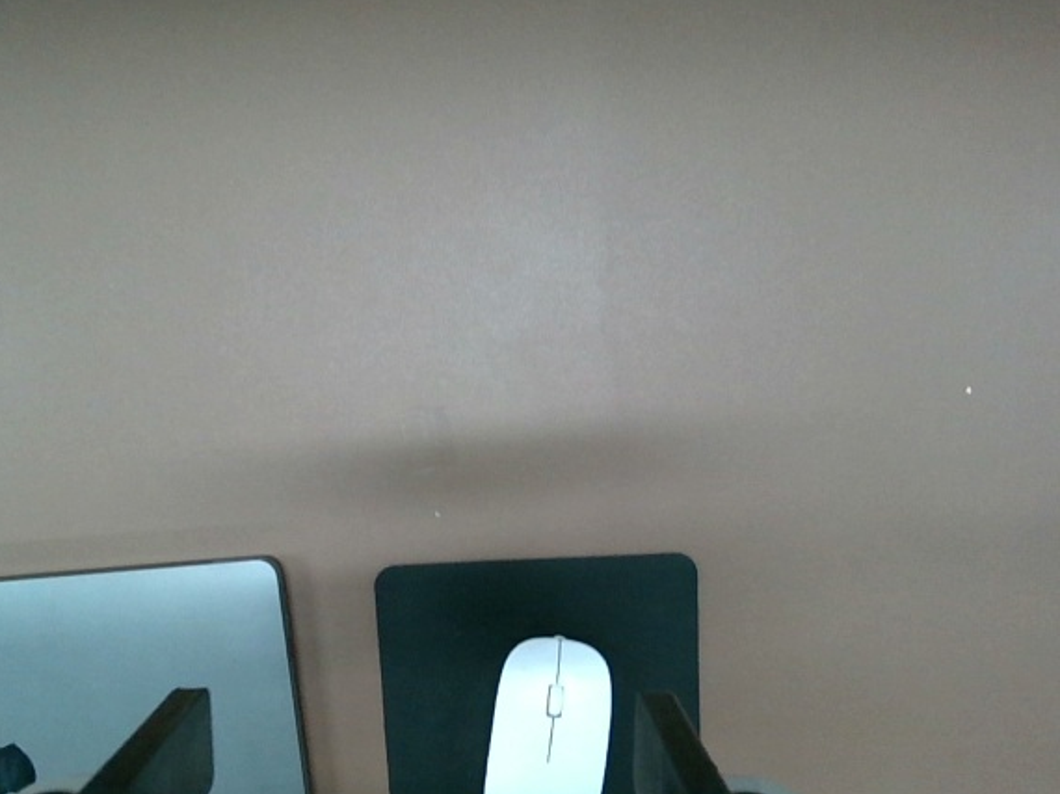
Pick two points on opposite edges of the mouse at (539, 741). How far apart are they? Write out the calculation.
True size ~ 5.7 cm
Edges: (492, 735), (606, 751)
Size in pixels = sqrt((606 - 492)**2 + (751 - 735)**2) = 115 px
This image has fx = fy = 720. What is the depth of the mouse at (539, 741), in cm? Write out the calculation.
Distance from the camera = focal length * true size / size in pixels = 720 * 5.7 / 115 = 35.7 cm
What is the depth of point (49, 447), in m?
0.365
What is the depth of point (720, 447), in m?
0.355
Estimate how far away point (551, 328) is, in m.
0.352
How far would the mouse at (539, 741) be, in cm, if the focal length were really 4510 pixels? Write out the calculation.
Distance from the camera = focal length * true size / size in pixels = 4510 * 5.7 / 115 = 223.5 cm
